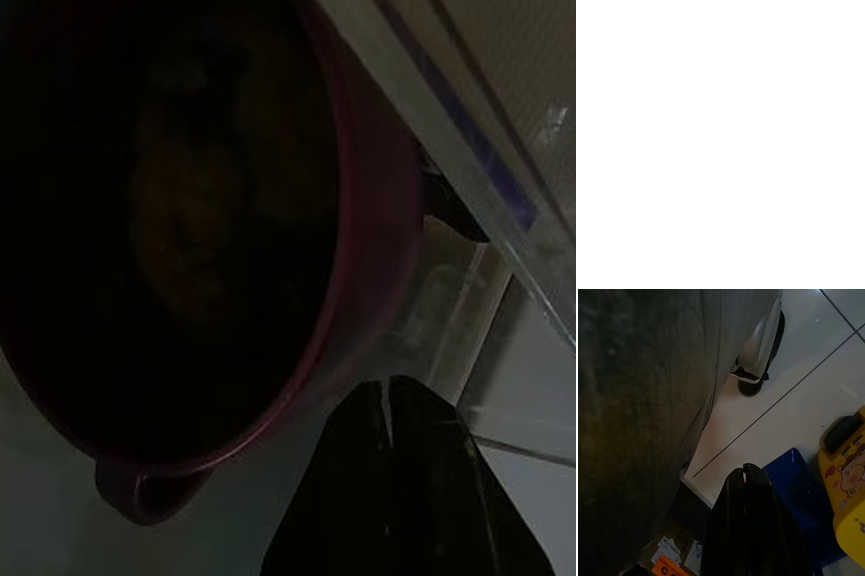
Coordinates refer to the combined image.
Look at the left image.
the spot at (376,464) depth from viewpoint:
8 centimetres
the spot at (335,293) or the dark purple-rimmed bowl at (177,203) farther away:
the dark purple-rimmed bowl at (177,203)
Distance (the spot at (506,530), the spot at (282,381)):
14 centimetres
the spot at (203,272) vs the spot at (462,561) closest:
the spot at (462,561)
